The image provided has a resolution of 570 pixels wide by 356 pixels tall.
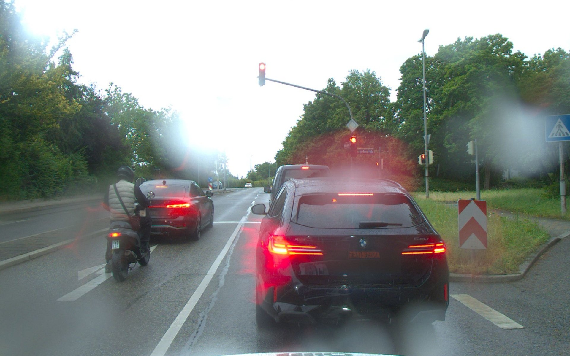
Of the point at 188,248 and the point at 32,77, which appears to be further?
the point at 32,77

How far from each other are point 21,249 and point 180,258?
318 cm

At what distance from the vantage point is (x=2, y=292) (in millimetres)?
6580

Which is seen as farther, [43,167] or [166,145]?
[166,145]

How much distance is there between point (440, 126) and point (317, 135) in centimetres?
2439

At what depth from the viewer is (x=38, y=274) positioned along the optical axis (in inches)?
302

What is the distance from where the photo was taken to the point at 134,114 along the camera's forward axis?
70.8 meters

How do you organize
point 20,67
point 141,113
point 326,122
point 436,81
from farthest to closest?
point 141,113
point 326,122
point 436,81
point 20,67

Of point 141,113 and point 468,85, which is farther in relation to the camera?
point 141,113

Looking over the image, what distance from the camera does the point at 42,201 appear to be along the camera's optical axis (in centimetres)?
3021

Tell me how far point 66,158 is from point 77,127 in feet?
9.32

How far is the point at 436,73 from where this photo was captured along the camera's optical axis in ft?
161

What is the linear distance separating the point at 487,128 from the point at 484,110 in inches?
28.5

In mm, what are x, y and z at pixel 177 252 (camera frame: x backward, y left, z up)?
(-10440, 2434, -1598)

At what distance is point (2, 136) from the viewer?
2546 centimetres

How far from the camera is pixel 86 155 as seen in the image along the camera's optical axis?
40.1 metres

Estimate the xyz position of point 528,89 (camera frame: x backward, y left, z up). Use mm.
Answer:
(-18525, -9246, 3167)

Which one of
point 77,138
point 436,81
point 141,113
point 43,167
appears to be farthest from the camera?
point 141,113

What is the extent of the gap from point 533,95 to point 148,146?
62667 mm

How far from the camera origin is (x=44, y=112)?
28.9 m

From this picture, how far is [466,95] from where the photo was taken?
44.7m

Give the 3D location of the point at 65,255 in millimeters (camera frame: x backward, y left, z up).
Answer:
(-9558, 4469, -1526)

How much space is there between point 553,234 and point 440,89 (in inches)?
1469
